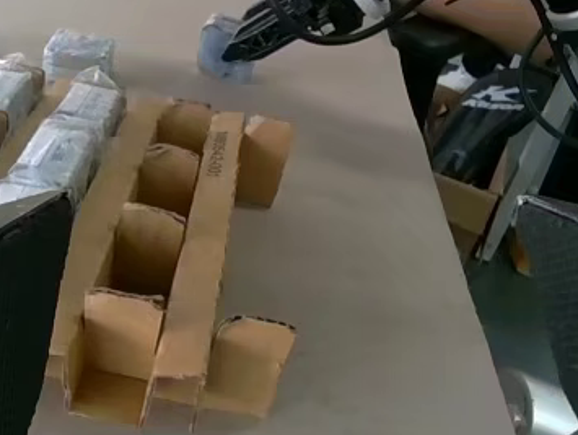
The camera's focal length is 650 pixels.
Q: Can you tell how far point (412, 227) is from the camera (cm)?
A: 36.9
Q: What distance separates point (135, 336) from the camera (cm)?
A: 22.0
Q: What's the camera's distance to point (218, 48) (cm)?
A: 45.6
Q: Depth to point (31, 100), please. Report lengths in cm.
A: 31.8
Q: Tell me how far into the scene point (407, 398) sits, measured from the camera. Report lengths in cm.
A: 26.8
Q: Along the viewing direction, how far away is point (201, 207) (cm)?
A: 27.3
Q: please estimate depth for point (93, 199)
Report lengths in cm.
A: 26.6
